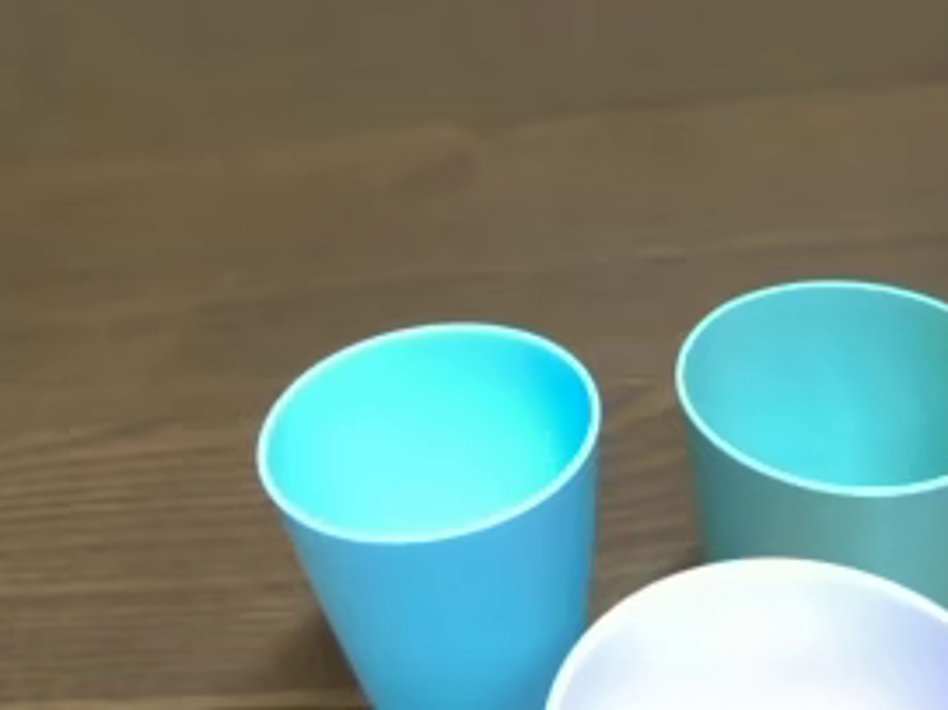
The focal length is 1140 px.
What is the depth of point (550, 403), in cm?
27.2
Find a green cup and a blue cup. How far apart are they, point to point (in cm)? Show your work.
Green cup: at (855, 389), depth ≈ 29.3 cm
Blue cup: at (428, 435), depth ≈ 29.0 cm
Offset across the image ≈ 11.0 cm
Depth offset = 29.3 − 29.0 = 0.3 cm
Distance = √(offset across the image² + depth offset²) = √(11.0² + 0.3²) = 11.0 cm
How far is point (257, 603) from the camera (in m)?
0.327
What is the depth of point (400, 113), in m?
0.599
